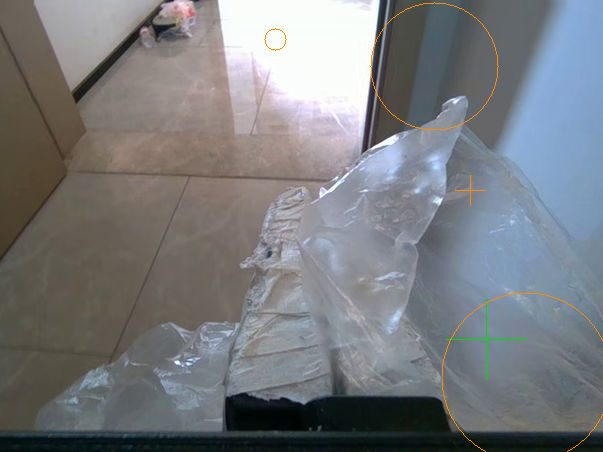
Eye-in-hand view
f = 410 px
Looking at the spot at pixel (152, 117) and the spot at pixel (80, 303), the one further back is the spot at pixel (152, 117).
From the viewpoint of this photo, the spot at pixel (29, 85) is 109.4 centimeters away.
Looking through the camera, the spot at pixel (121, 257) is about 101.0 centimeters away.
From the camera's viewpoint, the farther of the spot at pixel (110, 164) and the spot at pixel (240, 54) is the spot at pixel (240, 54).
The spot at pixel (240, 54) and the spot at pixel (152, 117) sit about 66.5 centimeters from each other.
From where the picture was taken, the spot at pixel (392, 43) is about 94.8 centimeters away.
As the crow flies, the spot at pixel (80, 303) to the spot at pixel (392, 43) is 93.6 centimeters.
